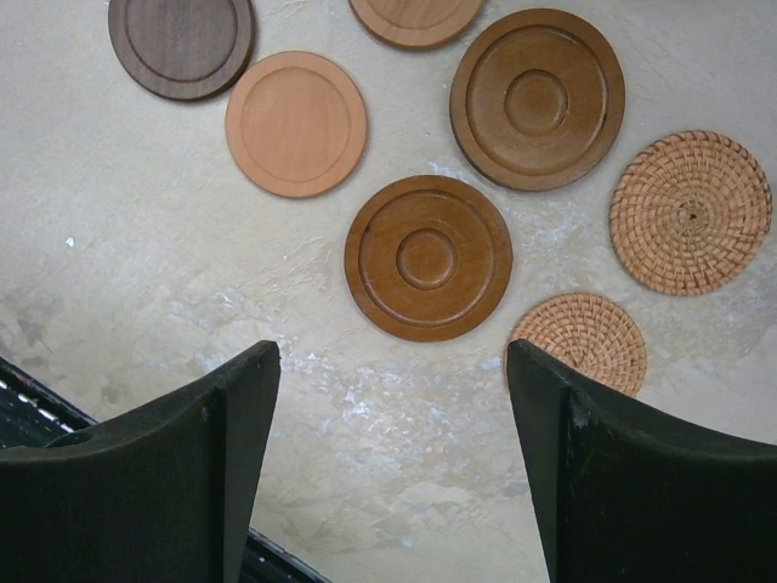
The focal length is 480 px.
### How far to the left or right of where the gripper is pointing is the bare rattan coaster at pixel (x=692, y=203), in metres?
Right: 0.198 m.

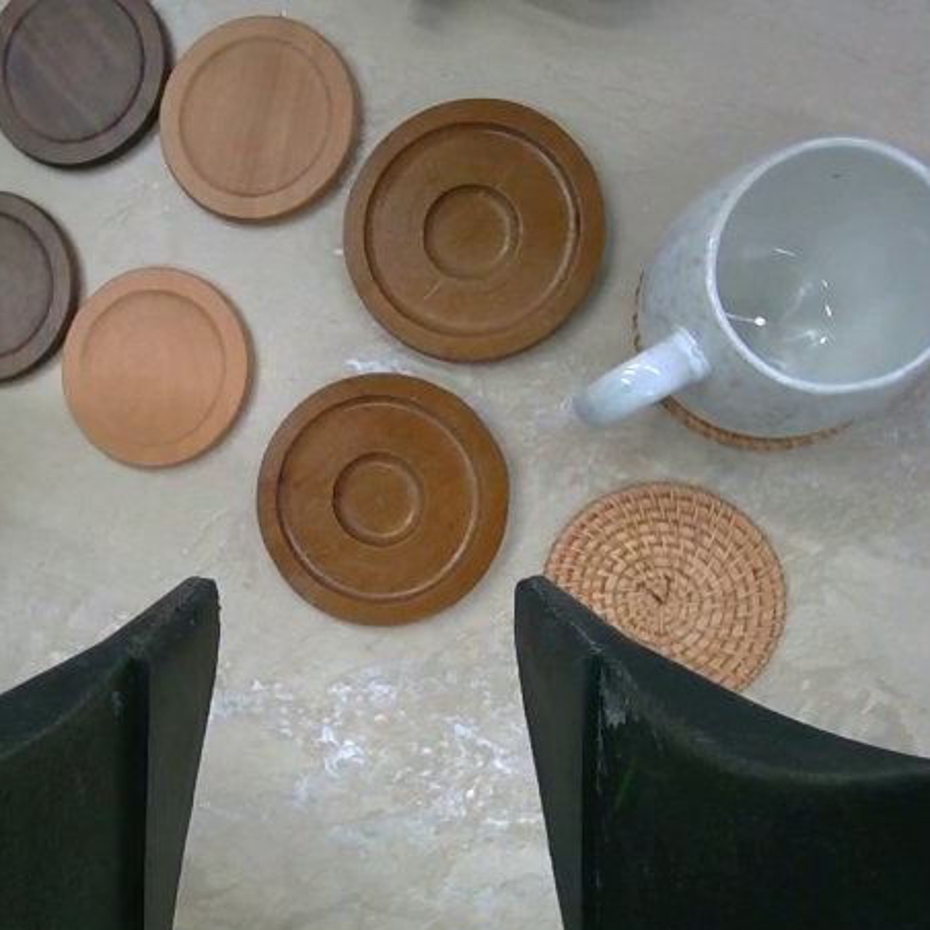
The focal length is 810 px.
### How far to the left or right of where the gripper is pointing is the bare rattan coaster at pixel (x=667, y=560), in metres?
Right: 0.125 m.

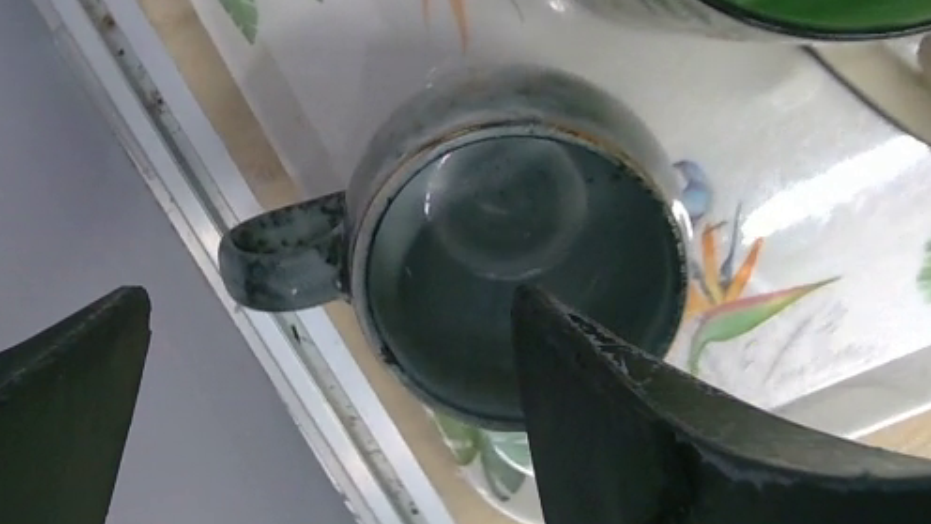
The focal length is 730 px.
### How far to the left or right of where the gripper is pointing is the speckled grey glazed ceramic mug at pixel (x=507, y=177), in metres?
Right: 0.046 m.

